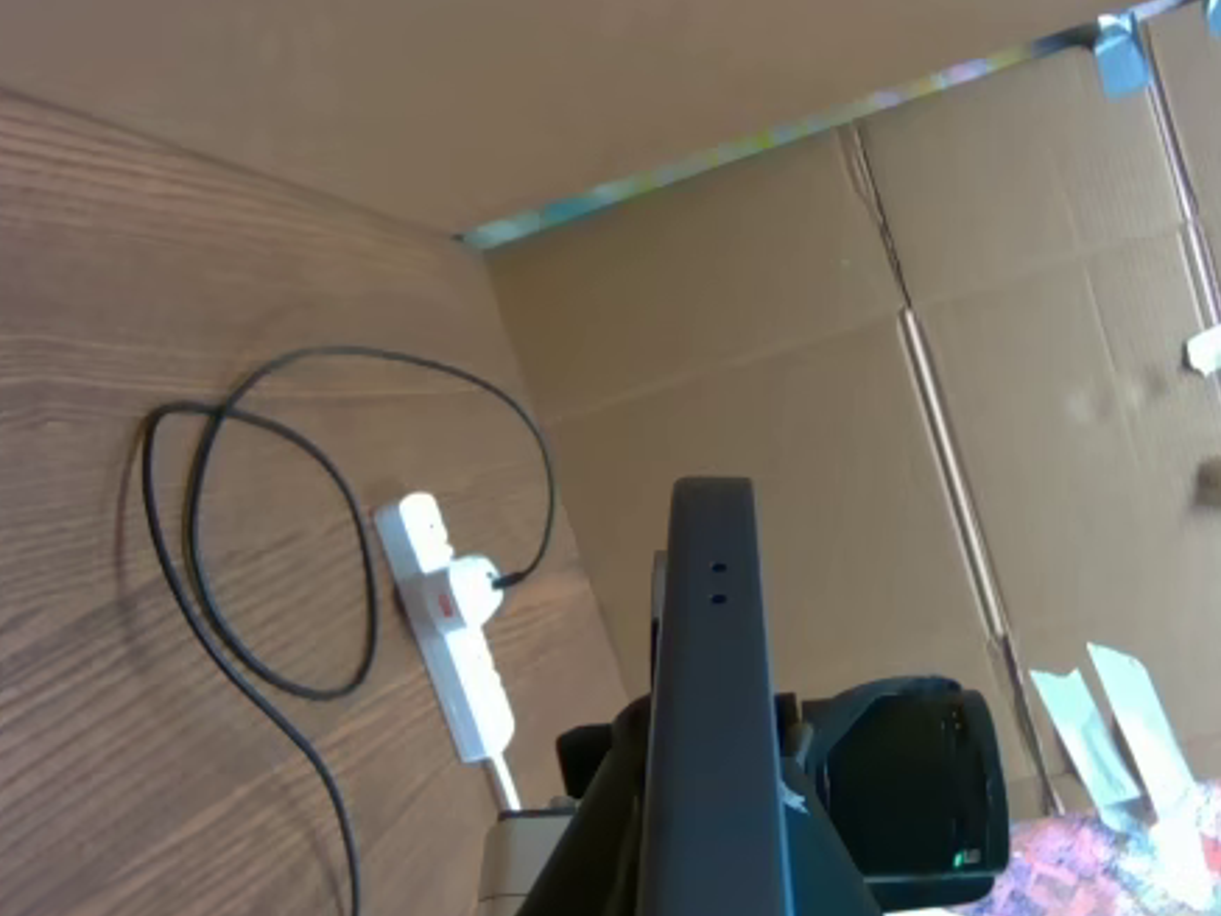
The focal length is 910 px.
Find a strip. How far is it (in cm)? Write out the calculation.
Location: (1099, 766)
Edges: (1056, 678), (1119, 803)
Size in the image = sqrt((1119 - 1056)**2 + (803 - 678)**2) = 140 px
True size ~ 16.4 cm
Depth = focal length * true size / size in the image = 910 * 16.4 / 140 = 106.6 cm
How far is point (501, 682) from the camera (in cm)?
78.9
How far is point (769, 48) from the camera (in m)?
0.732
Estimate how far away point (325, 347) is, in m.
0.672
